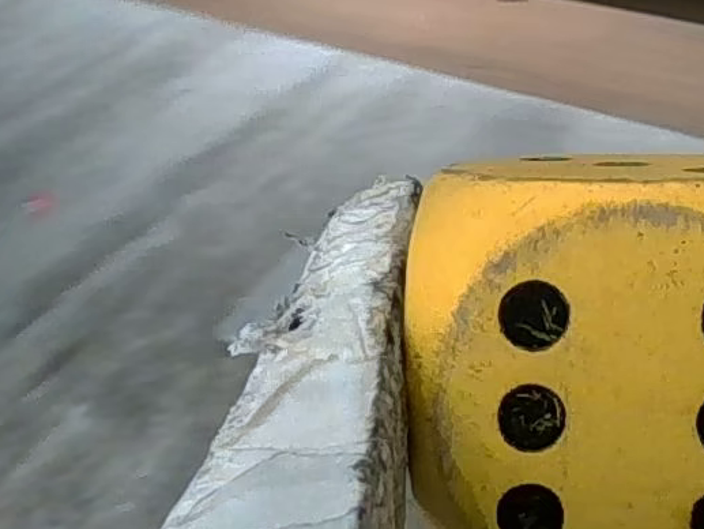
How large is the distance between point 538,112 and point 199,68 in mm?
626

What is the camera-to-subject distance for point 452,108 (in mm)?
1357

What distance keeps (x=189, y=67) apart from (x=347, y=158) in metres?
0.448

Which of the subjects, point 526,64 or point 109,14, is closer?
point 526,64

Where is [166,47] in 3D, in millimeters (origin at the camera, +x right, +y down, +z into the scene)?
(-325, -394, 1695)

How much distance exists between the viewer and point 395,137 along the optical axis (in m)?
1.329

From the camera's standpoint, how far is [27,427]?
1052 mm

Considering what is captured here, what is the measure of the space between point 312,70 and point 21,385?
0.701m

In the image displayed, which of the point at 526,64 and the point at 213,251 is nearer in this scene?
the point at 213,251

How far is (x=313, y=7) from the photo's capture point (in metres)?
1.714

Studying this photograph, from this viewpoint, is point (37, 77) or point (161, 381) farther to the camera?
point (37, 77)

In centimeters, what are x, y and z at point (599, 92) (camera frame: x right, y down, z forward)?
(38.1, -26.7, 131.3)

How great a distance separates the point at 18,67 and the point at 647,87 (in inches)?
44.38

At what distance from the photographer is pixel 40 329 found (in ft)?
3.842

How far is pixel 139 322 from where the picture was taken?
3.735ft

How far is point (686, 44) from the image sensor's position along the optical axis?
1364mm

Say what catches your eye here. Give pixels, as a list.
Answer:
- yellow die [629, 385]

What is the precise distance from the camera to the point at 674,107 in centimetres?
124.2
